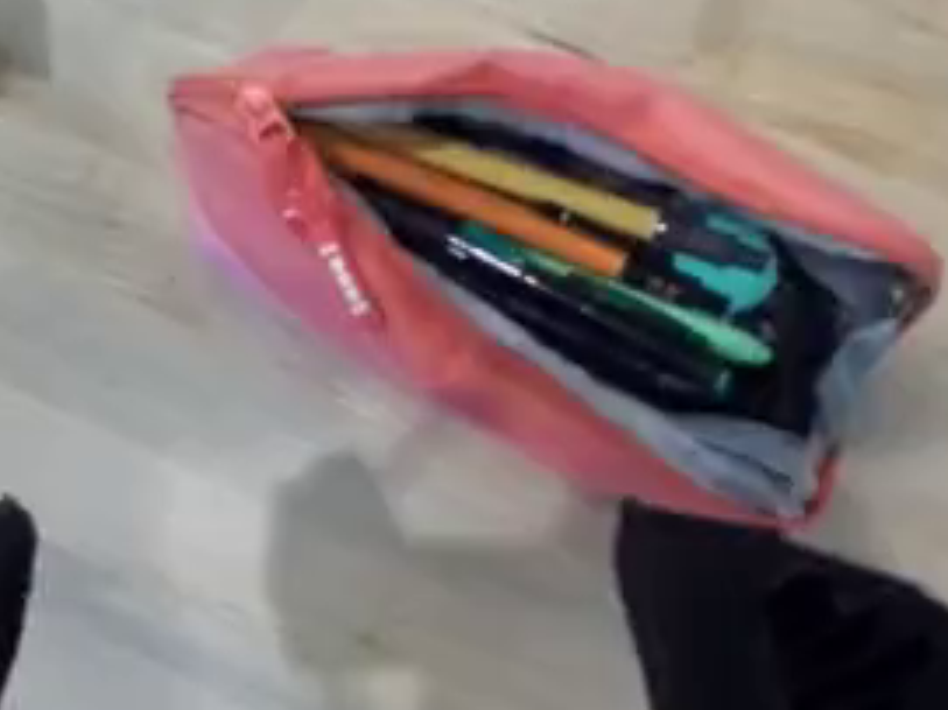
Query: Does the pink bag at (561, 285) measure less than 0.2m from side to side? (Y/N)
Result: Y
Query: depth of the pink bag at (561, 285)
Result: About 39.1cm
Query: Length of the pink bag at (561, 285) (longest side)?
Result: About 20.8cm
